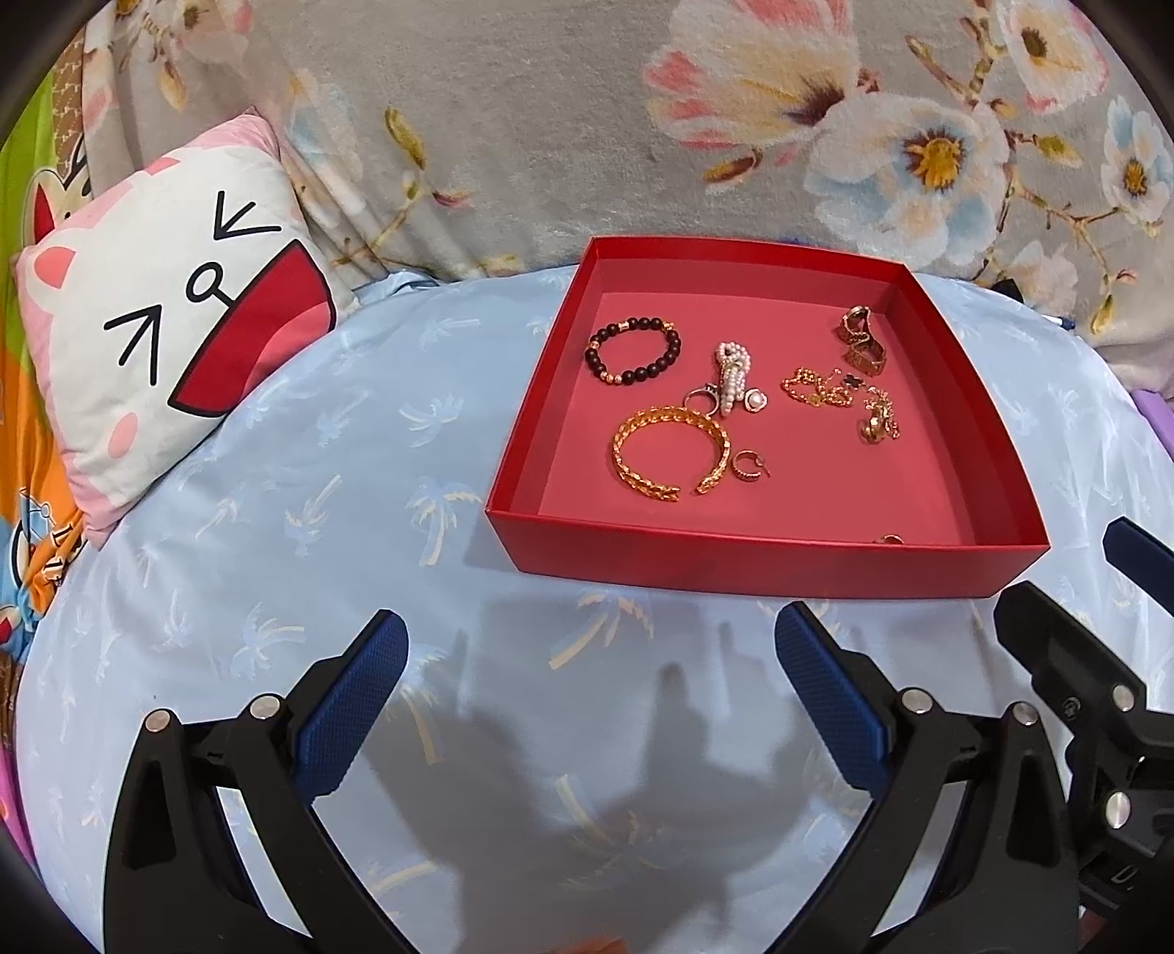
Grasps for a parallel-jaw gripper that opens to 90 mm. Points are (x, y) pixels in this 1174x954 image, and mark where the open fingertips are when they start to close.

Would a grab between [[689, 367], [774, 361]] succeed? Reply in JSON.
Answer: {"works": true}

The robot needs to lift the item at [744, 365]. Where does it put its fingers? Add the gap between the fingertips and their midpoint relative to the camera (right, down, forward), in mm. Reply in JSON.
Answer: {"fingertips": [[666, 381], [777, 365]], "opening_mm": 72, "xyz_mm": [82, -62, 255]}

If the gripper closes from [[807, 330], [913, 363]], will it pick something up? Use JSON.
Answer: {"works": false, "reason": "slips"}

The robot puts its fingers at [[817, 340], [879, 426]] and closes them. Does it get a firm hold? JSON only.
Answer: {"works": false, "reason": "misses"}

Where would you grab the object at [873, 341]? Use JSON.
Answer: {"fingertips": [[839, 313], [888, 385]]}

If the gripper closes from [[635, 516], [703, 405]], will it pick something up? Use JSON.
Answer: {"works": true}

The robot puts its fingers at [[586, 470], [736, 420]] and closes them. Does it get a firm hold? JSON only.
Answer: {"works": false, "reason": "blocked"}

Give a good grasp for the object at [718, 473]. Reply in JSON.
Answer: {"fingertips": [[591, 451], [748, 458]]}

